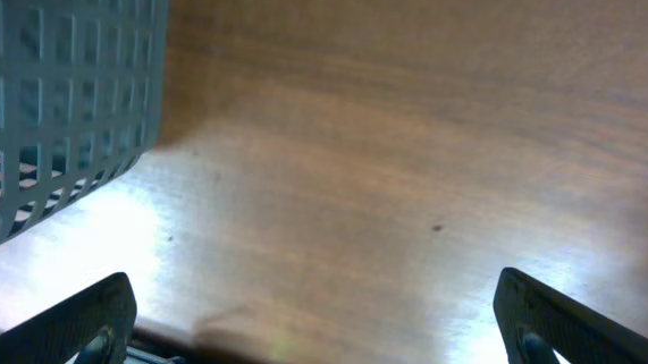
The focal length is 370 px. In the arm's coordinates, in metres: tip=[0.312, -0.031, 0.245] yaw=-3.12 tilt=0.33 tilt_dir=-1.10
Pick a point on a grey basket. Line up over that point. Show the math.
Grey basket: pixel (60, 16)
Spot straight below the gripper: (356, 154)
Gap right in the image ~ -0.162 m
Gap up in the image ~ 0.094 m
Image right, in the arm's axes = (cos(yaw), sin(yaw)) = (cos(-3.12), sin(-3.12)) = (-1.000, -0.022)
Image up, in the arm's axes = (-sin(yaw), cos(yaw)) = (0.022, -1.000)
Move = gap right * image right + gap up * image up = -0.162 * (-1.000, -0.022) + 0.094 * (0.022, -1.000) = (0.164, -0.090) m
New position = tip + move = (0.312, -0.031) + (0.164, -0.090) = (0.476, -0.121) m
Distance to move = sqrt(0.164**2 + (-0.090)**2) = 0.187 m
Lined up to begin with (within 0.02 m)? 0.187 >= 0.02, so no
